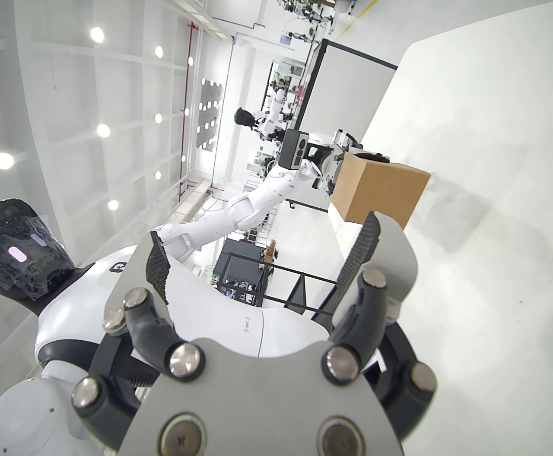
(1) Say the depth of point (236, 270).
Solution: Close to 3.87 metres.
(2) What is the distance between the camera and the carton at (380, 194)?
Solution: That's 0.25 metres.
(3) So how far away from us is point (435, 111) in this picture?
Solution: Roughly 0.39 metres.
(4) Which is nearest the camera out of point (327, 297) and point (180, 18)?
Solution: Should be point (327, 297).
